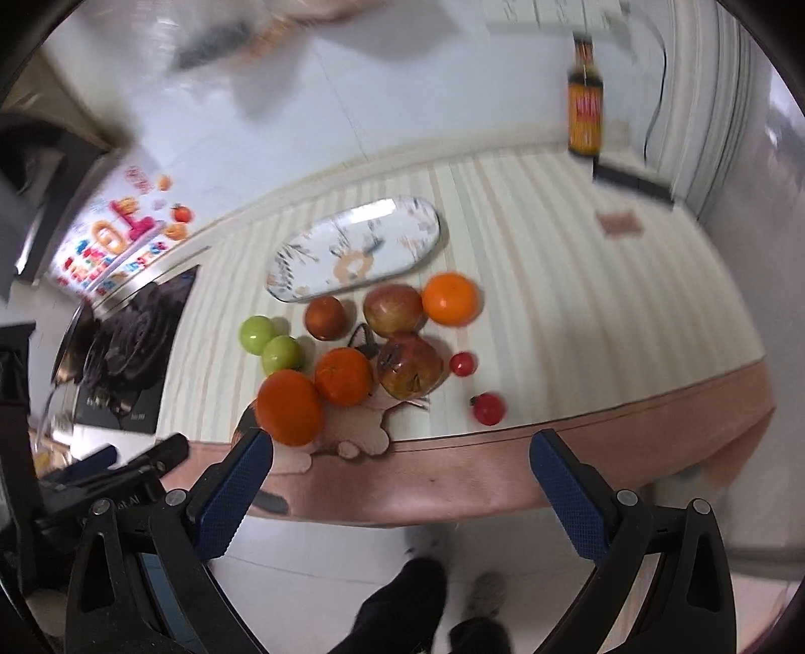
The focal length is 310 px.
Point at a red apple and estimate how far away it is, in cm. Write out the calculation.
Position in the image: (393, 310)
Edge pixels: (364, 316), (422, 305)
Size in pixels = √((422 - 364)² + (316 - 305)²) = 59 px
Actual size ≈ 6.6 cm
Depth = focal length × actual size / size in pixels = 310 × 6.6 / 59 = 34.7 cm
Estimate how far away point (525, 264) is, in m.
0.378
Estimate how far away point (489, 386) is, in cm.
32.5
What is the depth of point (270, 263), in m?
0.475
